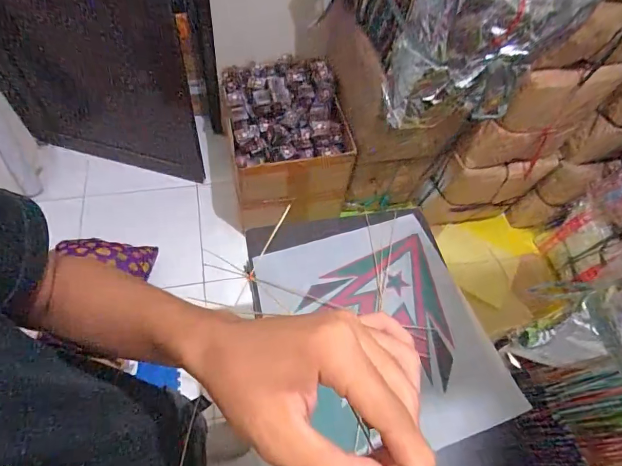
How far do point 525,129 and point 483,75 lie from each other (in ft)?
1.330

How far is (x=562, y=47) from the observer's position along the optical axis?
1.060 meters

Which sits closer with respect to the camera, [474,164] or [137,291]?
[137,291]

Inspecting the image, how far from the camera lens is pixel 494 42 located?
900mm

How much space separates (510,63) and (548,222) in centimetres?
98.3

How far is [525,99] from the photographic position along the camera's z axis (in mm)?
1195

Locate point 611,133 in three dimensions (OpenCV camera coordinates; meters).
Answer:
(1.047, -0.350, 1.392)

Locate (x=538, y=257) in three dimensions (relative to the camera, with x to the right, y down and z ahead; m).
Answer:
(0.986, 0.107, 1.714)

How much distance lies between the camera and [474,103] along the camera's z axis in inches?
42.98

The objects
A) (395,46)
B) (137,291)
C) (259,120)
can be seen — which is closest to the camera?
(137,291)

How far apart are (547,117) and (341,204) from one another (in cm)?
72.6

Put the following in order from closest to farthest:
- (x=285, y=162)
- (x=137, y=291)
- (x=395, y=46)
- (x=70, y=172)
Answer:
(x=137, y=291)
(x=395, y=46)
(x=285, y=162)
(x=70, y=172)

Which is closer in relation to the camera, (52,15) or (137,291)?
(137,291)

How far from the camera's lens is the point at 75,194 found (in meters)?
1.655

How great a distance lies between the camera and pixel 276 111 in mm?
1408

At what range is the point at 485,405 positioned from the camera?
64.4 cm

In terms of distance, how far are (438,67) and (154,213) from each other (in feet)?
4.516

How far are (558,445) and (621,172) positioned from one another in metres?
1.153

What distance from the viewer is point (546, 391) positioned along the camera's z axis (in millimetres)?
700

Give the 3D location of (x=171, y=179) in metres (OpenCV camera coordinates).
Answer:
(-0.663, -0.251, 1.724)

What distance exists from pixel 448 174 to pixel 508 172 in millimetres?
223

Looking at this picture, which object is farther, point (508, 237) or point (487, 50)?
point (508, 237)

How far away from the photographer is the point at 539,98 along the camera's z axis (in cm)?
118.9
